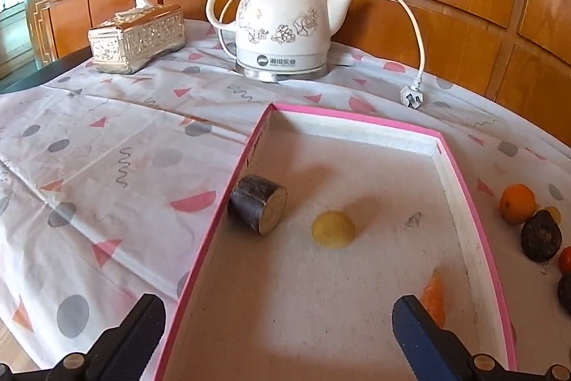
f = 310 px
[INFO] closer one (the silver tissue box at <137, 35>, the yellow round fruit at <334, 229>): The yellow round fruit.
